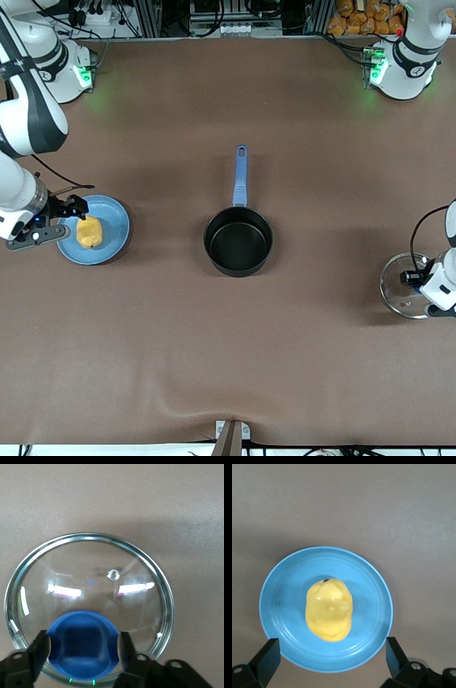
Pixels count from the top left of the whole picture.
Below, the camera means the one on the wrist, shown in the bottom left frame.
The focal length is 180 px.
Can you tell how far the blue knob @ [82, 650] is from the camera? Roughly 142 mm.
